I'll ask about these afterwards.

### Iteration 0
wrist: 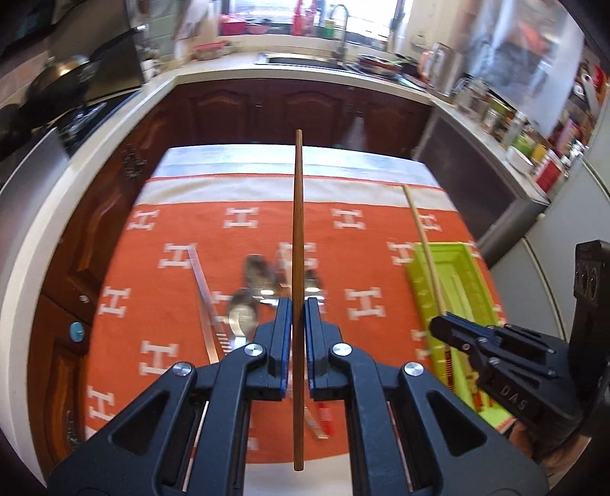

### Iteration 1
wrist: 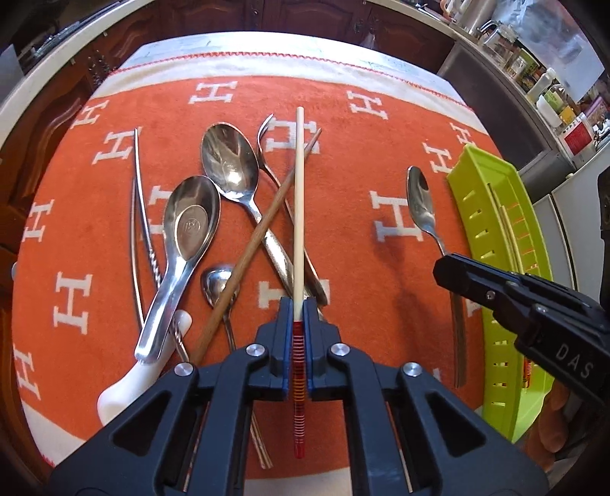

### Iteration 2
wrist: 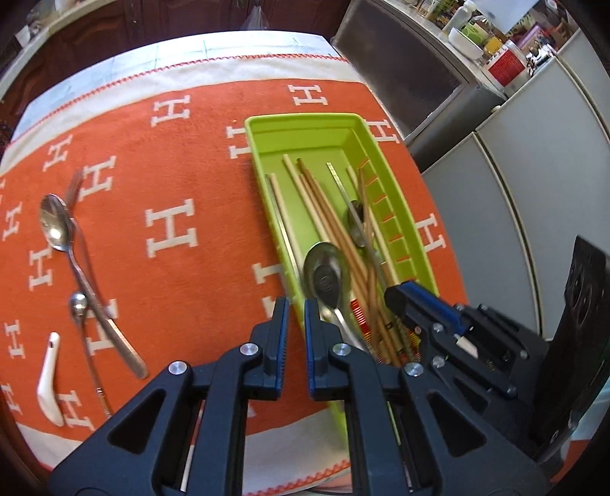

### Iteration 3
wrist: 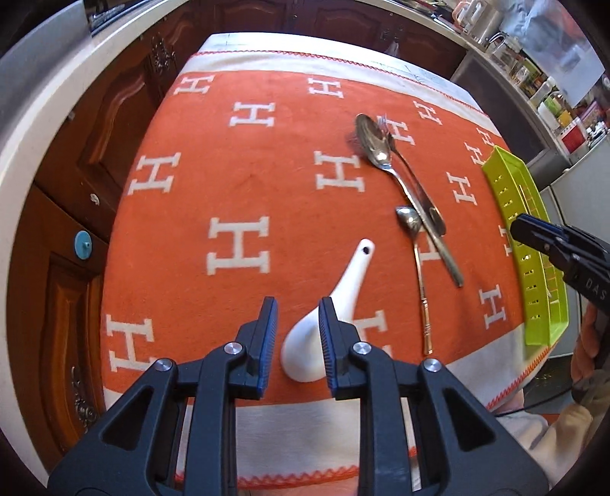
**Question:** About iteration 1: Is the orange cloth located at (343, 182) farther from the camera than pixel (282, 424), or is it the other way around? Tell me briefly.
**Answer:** That would be the orange cloth located at (343, 182).

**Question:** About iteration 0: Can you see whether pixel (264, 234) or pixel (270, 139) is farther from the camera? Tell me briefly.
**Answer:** That's pixel (270, 139).

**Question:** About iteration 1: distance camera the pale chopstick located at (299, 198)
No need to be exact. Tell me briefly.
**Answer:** Estimated at 0.14 m.

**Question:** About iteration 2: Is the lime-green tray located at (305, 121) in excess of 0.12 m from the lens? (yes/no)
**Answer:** Yes.

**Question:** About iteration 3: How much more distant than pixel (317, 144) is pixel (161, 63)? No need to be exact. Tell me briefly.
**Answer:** About 0.13 m.

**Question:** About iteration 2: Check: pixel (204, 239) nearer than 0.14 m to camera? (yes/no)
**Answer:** No.

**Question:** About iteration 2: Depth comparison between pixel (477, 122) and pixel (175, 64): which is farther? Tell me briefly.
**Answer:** Looks like pixel (477, 122).

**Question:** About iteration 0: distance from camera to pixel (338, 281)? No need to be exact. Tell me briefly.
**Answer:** Its depth is about 0.33 m.

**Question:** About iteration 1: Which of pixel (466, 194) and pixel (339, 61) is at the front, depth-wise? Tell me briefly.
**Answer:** Pixel (466, 194) is nearer.

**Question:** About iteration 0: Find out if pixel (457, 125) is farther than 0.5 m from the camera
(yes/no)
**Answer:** Yes.

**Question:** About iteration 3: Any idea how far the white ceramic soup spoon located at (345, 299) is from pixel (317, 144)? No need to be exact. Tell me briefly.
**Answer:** Somewhere around 0.16 m.

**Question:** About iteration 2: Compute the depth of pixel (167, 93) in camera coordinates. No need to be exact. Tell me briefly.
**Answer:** It's 0.24 m away.

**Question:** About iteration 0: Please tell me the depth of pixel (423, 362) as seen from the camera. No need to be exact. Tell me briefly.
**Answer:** Somewhere near 0.26 m.

